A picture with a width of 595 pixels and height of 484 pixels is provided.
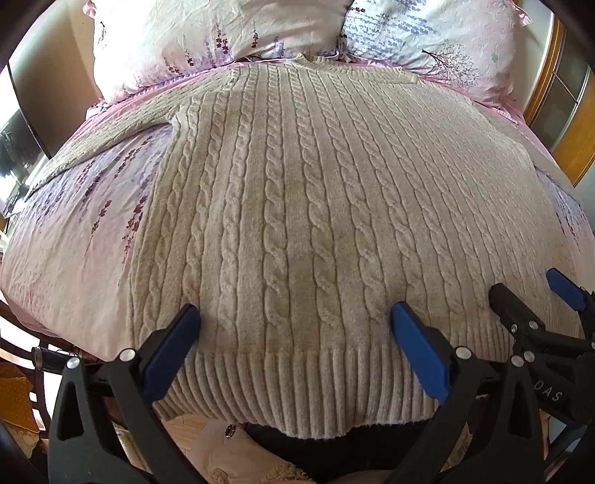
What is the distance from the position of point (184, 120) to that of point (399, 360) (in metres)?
0.262

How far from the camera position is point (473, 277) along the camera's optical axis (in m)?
0.114

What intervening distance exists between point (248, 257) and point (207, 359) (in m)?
0.057

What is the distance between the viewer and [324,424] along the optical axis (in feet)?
0.262

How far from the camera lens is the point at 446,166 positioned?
0.167 metres

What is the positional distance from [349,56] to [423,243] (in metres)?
0.410

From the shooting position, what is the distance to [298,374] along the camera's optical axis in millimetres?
90

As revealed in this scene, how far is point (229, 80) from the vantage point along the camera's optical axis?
0.252 meters

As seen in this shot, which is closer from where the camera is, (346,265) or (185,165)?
(346,265)

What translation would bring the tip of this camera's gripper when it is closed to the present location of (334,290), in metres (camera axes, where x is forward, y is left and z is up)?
(-0.020, -0.019, 0.011)

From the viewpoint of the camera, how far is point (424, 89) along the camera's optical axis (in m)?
0.265

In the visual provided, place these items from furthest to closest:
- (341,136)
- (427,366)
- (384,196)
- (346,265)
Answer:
(341,136)
(384,196)
(346,265)
(427,366)

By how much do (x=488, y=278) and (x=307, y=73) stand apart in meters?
0.332

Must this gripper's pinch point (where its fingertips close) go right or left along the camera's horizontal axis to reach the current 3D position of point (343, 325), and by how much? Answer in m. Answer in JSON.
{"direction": "right", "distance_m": 0.022}

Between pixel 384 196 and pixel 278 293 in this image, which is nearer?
pixel 278 293

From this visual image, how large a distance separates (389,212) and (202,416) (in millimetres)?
165

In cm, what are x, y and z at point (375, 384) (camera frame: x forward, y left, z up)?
(8.8, -3.7, -6.6)

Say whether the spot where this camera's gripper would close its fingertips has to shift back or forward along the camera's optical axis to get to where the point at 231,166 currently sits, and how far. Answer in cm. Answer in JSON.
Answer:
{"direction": "forward", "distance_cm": 2.5}

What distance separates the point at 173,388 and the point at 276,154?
0.164 metres

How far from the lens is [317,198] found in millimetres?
140

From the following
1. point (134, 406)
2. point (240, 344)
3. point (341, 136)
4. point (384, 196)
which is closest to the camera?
point (134, 406)

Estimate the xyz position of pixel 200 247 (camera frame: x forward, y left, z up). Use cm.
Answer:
(12.5, 5.6, -0.2)

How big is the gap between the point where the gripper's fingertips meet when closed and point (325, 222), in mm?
50

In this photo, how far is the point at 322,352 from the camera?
9.5 centimetres

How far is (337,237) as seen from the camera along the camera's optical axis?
0.127 m

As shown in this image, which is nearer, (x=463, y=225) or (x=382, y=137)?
(x=463, y=225)

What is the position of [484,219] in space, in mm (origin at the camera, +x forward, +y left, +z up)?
(138, -152, 19)
